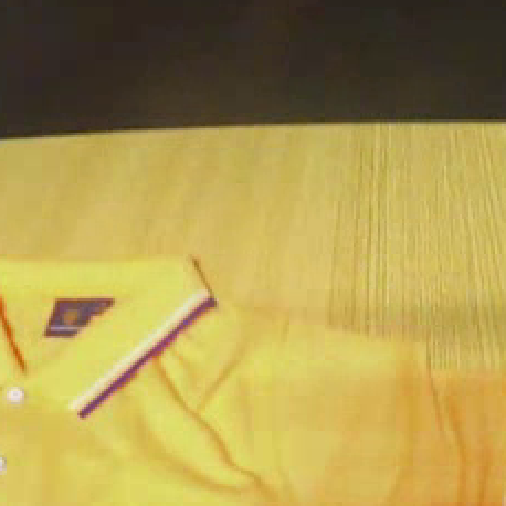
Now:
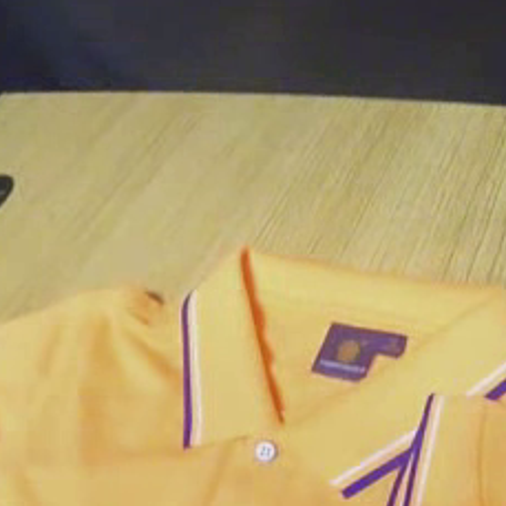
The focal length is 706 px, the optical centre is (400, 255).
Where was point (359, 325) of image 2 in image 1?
[76, 297]
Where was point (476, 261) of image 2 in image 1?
[161, 241]
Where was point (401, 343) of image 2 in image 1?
[108, 304]
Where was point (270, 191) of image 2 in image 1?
out of view
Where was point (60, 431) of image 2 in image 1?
out of view
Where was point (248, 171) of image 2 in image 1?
out of view
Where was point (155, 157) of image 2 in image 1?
out of view
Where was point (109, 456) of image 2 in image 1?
out of view
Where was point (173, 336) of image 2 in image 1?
out of view
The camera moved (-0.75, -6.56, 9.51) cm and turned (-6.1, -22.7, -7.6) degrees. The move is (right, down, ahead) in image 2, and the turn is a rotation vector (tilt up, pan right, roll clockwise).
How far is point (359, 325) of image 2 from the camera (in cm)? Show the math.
Match in image 1: (76, 297)
Lens distortion: too large to triangulate
Depth by eye ≈ 32.5 cm
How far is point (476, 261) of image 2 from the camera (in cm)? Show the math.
Match in image 1: (161, 241)
Lens distortion: too large to triangulate
Depth by eye ≈ 33.9 cm
